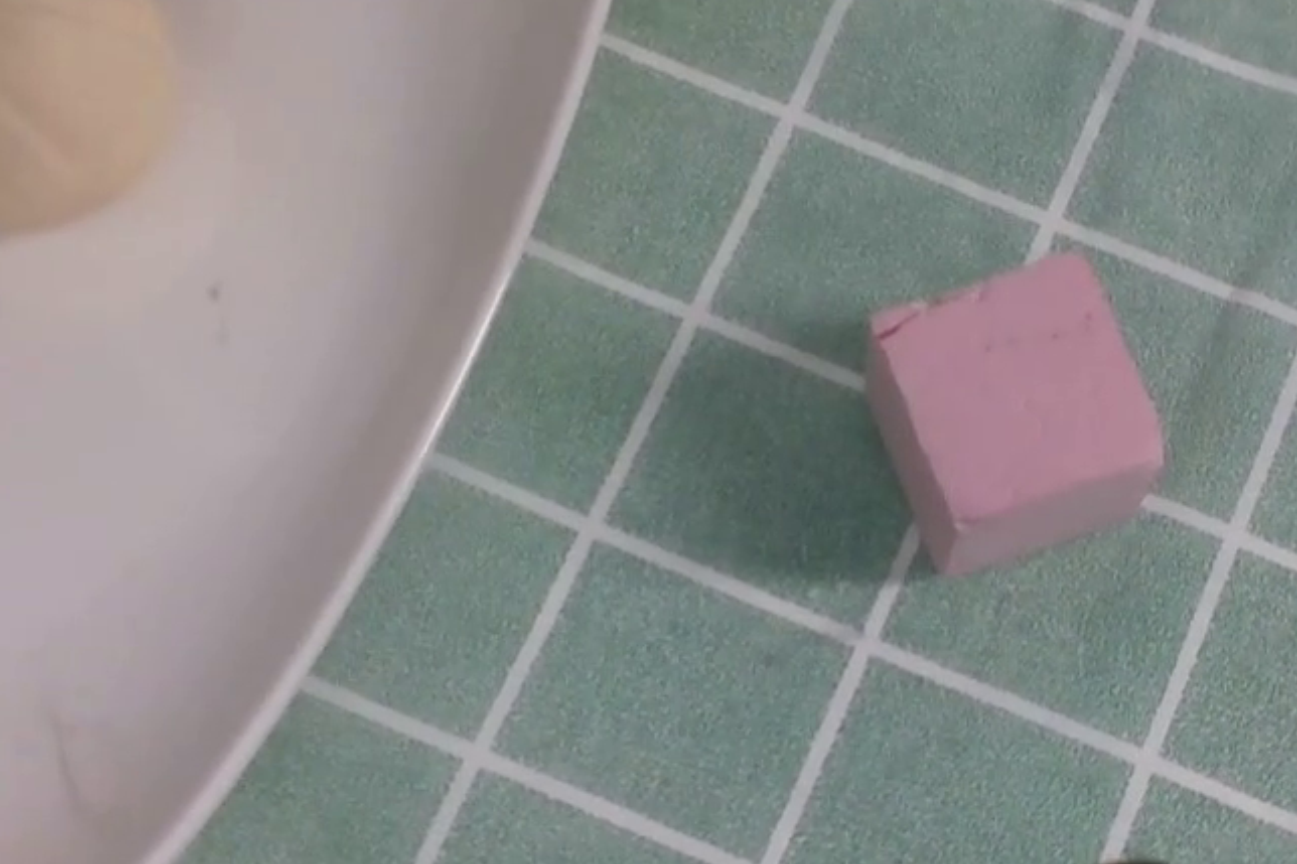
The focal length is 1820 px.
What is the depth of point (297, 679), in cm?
27.0
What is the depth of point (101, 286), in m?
0.299
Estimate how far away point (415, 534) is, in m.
0.301
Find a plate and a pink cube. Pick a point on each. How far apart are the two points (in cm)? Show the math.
Plate: pixel (7, 474), depth ≈ 29.1 cm
Pink cube: pixel (1010, 397), depth ≈ 27.2 cm
Gap across the image ≈ 15.8 cm
Depth gap = 29.1 - 27.2 = 1.9 cm
Distance = sqrt(gap across the image^2 + depth gap^2) = sqrt(15.8^2 + 1.9^2) = 15.9 cm
